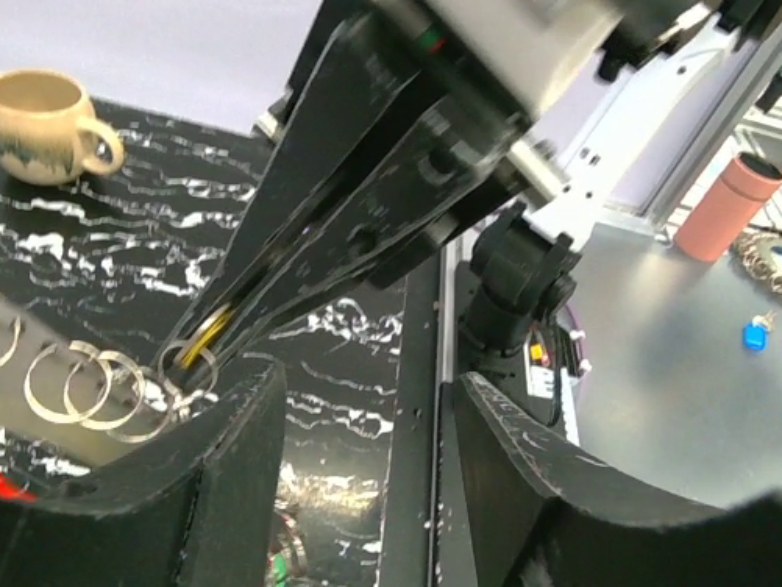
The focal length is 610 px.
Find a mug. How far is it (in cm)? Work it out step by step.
Pixel: (44, 131)
Opposite edges: (39, 70), (62, 183)
Size in pixels = √((62 − 39)² + (183 − 70)²) = 115 px
Real size ≈ 11.5 cm
Distance from the camera = focal length × real size ÷ size in pixels = 610 × 11.5 ÷ 115 = 61.0 cm
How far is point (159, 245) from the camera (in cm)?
60.1
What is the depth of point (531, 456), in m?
0.093
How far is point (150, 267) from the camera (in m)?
0.579
